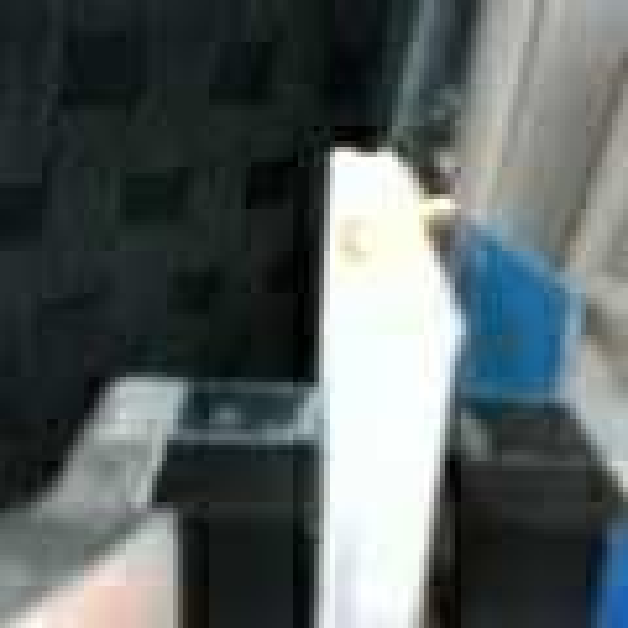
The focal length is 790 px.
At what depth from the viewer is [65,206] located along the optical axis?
345 mm

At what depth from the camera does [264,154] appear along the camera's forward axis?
406 millimetres

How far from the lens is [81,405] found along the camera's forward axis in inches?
16.51

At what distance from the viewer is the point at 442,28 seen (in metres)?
0.315

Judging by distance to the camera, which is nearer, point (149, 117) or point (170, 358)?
point (149, 117)

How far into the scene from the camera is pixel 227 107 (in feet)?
1.230

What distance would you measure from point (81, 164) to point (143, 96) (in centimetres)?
4.0

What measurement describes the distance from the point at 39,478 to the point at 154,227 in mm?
153

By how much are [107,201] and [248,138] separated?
0.079 meters

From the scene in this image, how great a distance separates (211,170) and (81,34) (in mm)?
94

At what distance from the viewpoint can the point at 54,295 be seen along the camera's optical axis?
0.369m

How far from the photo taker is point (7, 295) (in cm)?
35.1

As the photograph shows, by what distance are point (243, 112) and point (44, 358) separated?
15.2 cm

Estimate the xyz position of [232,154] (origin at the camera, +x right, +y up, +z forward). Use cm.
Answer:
(-5.3, 9.1, 39.3)

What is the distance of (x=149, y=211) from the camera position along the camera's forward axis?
37.8cm

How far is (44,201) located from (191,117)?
0.076 m

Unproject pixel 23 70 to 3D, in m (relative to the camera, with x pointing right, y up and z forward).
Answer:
(-0.118, 0.100, 0.302)

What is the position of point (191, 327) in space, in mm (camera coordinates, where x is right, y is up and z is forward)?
(-83, 7, 444)

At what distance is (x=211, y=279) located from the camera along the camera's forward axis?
43.4cm
